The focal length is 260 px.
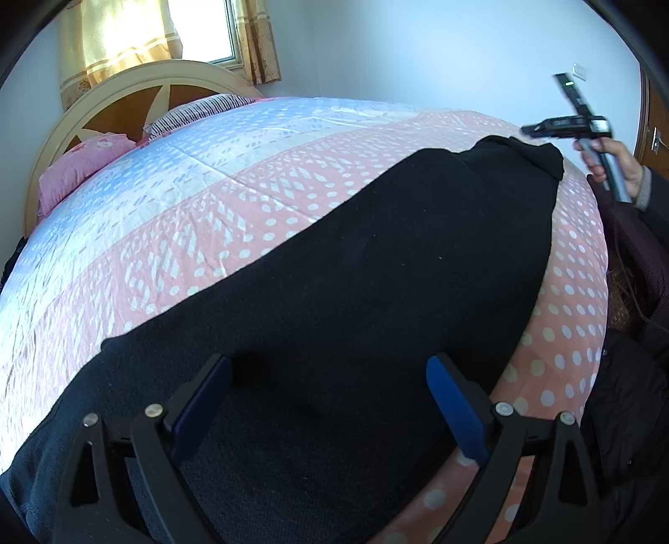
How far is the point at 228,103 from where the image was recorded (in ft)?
3.619

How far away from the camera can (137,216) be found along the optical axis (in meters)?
0.272

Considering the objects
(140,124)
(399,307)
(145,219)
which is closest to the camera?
(399,307)

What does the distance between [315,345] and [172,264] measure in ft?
0.522

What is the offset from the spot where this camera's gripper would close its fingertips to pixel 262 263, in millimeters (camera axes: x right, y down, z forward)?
(-40, -48, 27)

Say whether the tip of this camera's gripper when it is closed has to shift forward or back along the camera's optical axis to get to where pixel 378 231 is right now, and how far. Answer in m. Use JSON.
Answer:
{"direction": "forward", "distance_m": 0.037}

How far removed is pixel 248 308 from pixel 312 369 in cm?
5.0

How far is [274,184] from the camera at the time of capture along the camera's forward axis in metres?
0.269

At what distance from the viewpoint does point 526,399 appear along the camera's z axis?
9.3 centimetres

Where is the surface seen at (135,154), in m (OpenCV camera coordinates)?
(-0.774, -0.530, 0.716)

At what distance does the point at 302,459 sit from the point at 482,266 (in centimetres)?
14.6

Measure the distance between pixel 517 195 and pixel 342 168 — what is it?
19.9 centimetres

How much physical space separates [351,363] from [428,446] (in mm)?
52

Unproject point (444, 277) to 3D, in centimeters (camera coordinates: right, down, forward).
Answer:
(6.9, -0.5, 13.8)

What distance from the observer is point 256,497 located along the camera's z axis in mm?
73

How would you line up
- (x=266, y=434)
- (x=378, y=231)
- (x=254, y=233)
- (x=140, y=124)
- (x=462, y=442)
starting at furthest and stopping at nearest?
(x=140, y=124) → (x=254, y=233) → (x=378, y=231) → (x=266, y=434) → (x=462, y=442)

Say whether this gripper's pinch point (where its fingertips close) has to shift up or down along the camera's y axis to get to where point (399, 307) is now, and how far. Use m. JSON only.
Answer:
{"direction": "up", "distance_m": 0.023}

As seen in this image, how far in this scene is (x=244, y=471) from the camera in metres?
0.081

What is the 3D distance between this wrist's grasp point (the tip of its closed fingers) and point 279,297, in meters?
0.039

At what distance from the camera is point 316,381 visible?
0.108 m

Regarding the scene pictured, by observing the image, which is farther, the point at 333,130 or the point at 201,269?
the point at 333,130

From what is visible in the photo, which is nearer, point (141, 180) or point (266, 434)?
point (266, 434)

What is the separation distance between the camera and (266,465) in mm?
83

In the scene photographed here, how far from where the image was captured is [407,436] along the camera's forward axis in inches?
3.44

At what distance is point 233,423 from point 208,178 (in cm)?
34.1

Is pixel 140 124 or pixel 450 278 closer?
pixel 450 278

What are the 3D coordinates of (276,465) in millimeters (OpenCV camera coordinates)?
(-20, 73, 83)
